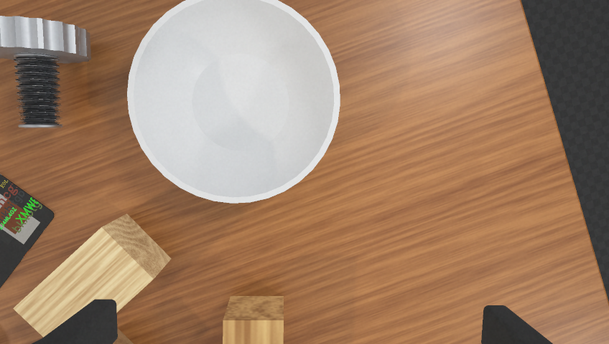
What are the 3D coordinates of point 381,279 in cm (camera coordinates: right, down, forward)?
(4.6, 6.4, 25.9)

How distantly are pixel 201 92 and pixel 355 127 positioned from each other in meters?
0.09

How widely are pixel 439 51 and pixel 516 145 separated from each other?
0.235ft

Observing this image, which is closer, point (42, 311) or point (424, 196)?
point (42, 311)

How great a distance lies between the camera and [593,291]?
0.27 meters

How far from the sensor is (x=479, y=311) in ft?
0.87

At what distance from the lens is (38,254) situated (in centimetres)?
24.7

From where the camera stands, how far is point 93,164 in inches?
9.61

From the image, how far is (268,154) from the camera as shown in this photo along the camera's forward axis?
240mm

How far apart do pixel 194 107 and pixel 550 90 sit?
85.0 centimetres

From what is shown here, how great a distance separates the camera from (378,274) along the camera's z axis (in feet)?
0.85

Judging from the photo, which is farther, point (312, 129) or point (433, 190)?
point (433, 190)

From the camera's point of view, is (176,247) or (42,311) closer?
(42,311)

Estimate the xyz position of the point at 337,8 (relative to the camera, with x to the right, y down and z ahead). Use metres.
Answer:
(0.019, -0.091, 0.243)

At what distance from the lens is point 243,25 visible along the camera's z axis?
0.23 metres

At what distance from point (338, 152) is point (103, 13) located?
0.491ft

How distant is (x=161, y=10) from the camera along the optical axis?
9.38 inches
